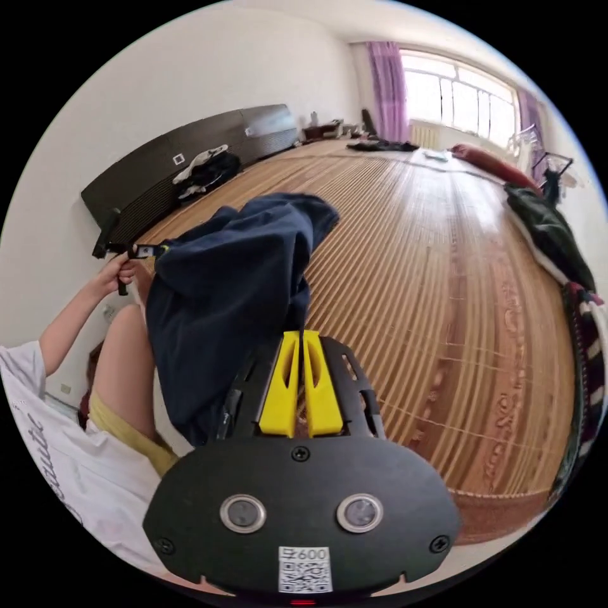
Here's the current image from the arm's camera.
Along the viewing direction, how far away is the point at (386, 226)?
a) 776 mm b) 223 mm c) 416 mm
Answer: c
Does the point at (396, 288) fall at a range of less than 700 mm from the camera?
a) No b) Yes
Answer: b
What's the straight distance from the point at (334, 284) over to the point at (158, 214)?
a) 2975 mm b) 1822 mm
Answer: b
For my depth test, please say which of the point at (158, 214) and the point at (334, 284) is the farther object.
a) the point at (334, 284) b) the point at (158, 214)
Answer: b
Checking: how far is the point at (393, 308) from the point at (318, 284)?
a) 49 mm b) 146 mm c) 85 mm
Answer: b
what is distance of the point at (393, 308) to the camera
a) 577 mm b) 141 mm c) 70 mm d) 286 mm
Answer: d
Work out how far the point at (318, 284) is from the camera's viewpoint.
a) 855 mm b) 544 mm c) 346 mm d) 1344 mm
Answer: c
